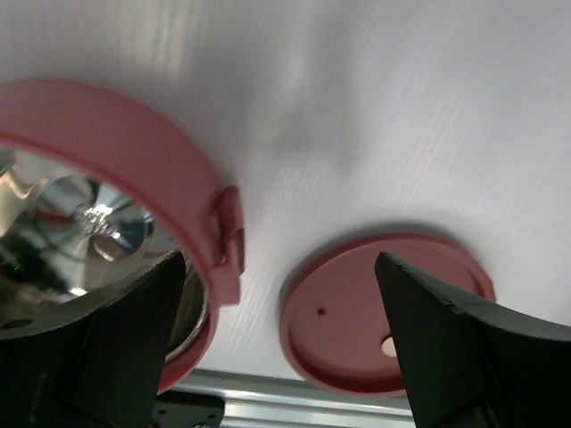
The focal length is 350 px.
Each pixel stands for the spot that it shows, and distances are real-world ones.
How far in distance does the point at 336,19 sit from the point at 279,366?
237mm

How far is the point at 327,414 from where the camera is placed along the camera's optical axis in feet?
1.03

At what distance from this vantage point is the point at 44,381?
6.3cm

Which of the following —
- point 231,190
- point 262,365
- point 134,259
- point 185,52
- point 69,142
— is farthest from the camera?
point 262,365

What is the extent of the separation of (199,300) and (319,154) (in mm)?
92

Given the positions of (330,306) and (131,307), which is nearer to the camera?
(131,307)

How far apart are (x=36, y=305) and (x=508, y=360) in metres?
0.21

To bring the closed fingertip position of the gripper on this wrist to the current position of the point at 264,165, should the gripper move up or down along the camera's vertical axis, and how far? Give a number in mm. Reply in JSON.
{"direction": "up", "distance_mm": 46}

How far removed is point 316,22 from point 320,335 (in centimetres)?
19.4

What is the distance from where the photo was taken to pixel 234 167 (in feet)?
0.59

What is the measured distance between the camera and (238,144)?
6.79 inches

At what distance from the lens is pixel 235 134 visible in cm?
16.9

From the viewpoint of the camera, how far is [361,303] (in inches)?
9.10

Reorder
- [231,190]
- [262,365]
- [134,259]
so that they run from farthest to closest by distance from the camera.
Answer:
[262,365] → [134,259] → [231,190]

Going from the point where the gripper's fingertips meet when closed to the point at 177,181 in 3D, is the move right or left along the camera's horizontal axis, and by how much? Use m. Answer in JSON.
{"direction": "left", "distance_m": 0.040}

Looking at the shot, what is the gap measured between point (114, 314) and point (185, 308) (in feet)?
0.24

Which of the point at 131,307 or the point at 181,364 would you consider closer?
the point at 131,307

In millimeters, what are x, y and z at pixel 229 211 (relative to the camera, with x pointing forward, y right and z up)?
(154, -25, 2)

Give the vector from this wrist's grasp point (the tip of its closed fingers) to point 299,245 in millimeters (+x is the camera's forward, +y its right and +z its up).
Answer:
(59, 9, 2)

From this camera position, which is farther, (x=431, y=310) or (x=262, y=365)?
(x=262, y=365)

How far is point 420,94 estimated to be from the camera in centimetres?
16.5

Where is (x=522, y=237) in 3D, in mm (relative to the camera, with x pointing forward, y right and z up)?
(218, 149, -13)

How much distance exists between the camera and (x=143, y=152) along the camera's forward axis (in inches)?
4.97

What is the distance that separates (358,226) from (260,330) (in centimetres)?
10.5

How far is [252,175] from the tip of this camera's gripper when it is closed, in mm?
55

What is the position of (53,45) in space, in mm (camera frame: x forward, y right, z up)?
(144, -98, 72)

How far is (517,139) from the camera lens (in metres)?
0.18
